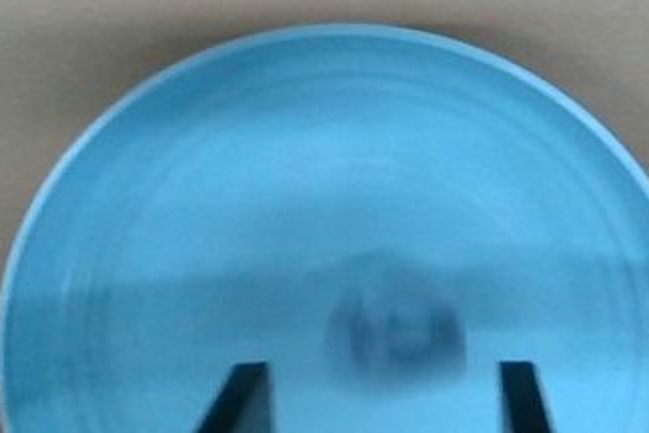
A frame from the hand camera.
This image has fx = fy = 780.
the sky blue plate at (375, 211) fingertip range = 0.069 m
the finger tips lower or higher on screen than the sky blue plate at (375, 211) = lower
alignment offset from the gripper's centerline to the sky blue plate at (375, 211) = left: 0.006 m, up: 0.025 m
